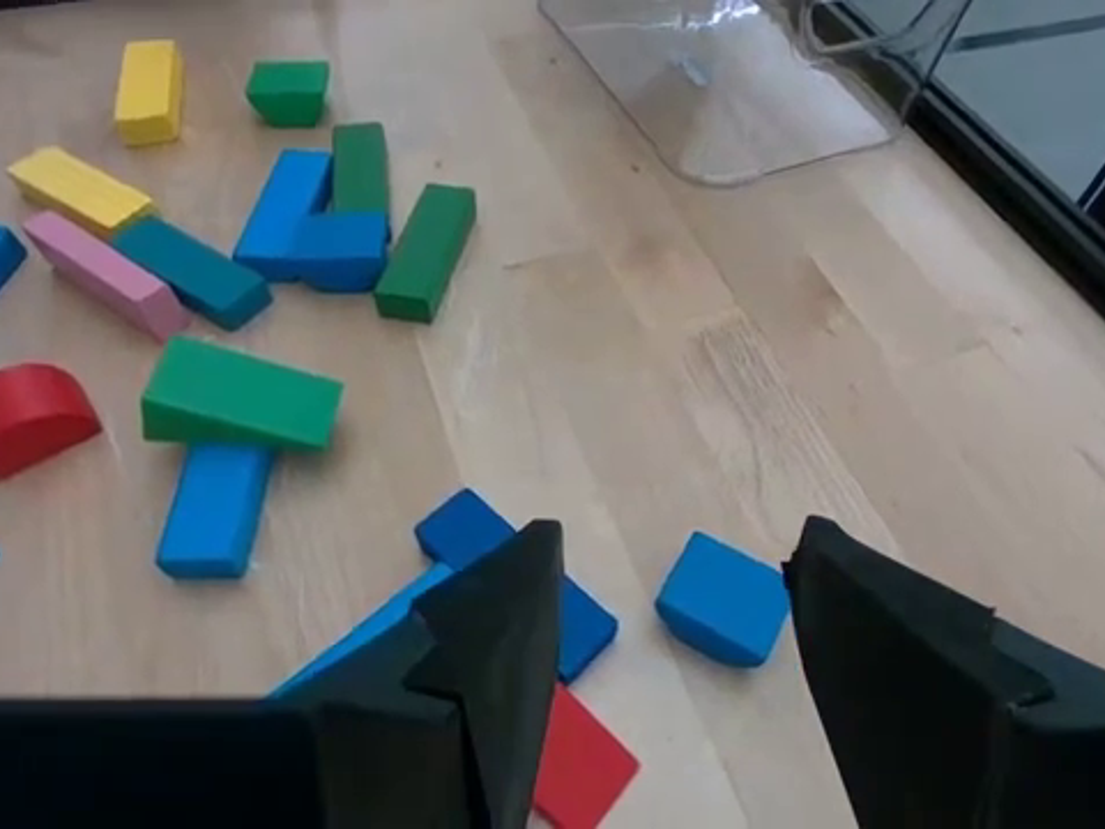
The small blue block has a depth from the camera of 23.5 centimetres.
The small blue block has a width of 3.9 centimetres.
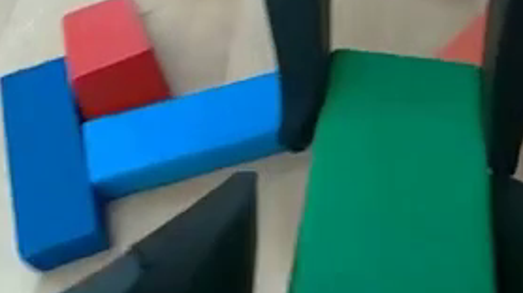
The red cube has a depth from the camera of 20.5 centimetres.
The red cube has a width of 2.9 centimetres.
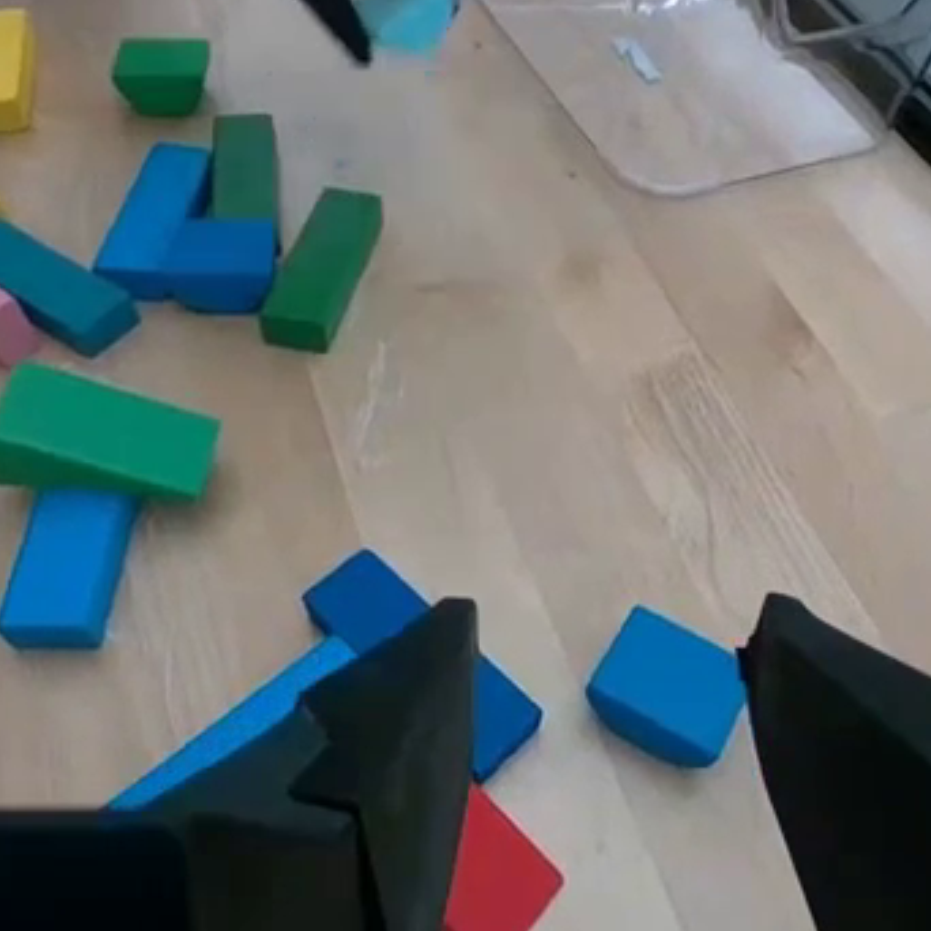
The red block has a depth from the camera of 21.5 centimetres.
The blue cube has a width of 3.9 centimetres.
